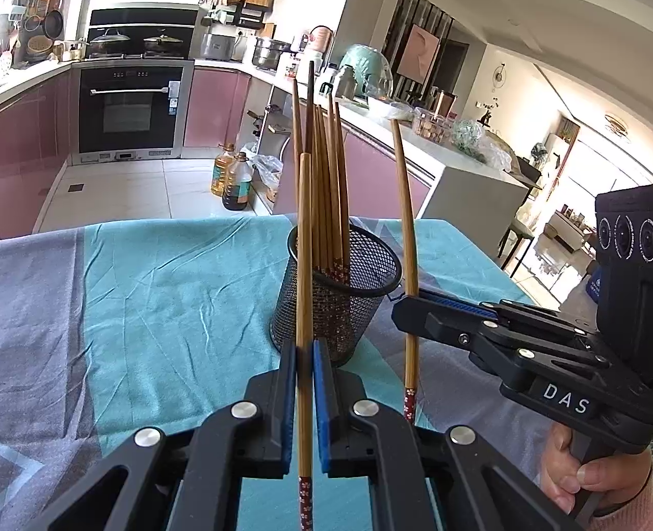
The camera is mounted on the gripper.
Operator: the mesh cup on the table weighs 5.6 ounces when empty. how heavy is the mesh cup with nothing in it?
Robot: it weighs 5.6 ounces when empty.
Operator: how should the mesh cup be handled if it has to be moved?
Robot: keep it upright and move it slowly so it doesn't tip and spill what's inside.
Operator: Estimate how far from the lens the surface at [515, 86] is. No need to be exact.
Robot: about 374 cm
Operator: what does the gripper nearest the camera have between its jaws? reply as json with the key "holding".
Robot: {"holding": "chopstick"}
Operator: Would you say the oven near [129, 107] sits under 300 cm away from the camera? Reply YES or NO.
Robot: YES
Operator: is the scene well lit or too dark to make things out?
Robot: it's well lit, with bright light coming in on the right side.
